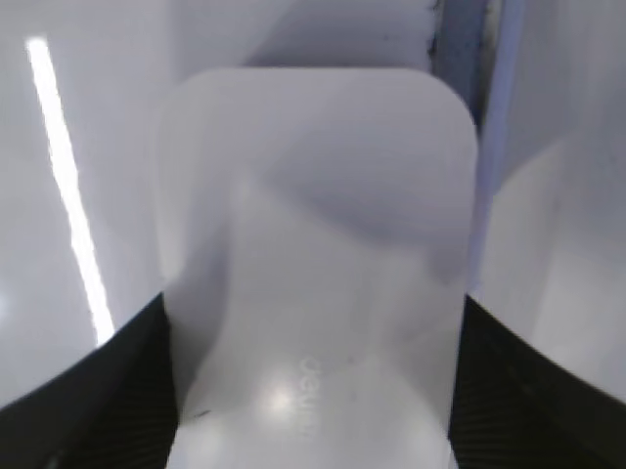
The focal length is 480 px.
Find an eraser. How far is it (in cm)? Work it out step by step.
Pixel: (313, 225)
Edge pixels: (161, 268), (462, 268)
Size in the image = 462 − 161 = 301 px
Real size ≈ 6.0 cm
Depth = focal length × real size ÷ size in the image = 480 × 6.0 ÷ 301 = 9.6 cm
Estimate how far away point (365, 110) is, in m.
0.088
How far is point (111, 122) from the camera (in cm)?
12.6
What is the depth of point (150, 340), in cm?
9.1
